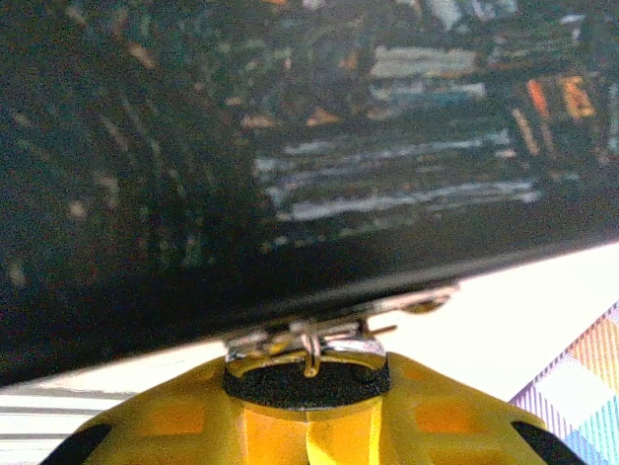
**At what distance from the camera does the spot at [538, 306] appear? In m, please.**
0.511 metres

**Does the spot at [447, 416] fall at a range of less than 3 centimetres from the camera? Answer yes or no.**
no

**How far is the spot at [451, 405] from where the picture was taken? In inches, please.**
2.8 inches

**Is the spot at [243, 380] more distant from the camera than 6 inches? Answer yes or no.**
no

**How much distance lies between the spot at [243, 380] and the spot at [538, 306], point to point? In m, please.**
0.544 metres

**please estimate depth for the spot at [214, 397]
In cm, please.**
7.1 centimetres

